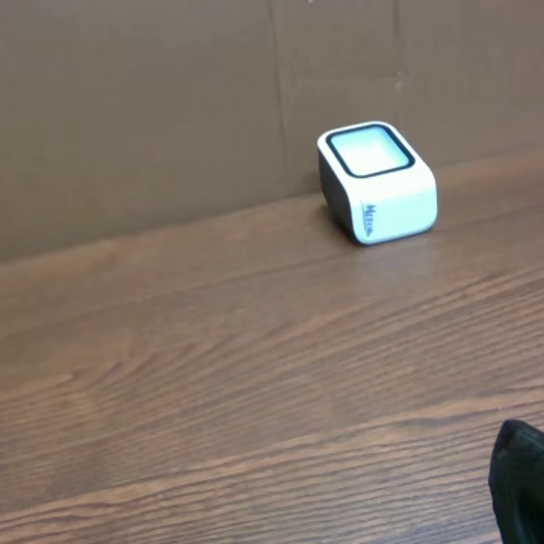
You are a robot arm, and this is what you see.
With respect to the fingers, the white barcode scanner near (x=380, y=191) is located on the right.
Only counting the approach direction, the white barcode scanner near (x=380, y=191) is forward of the fingertip plane by 38.6 centimetres.
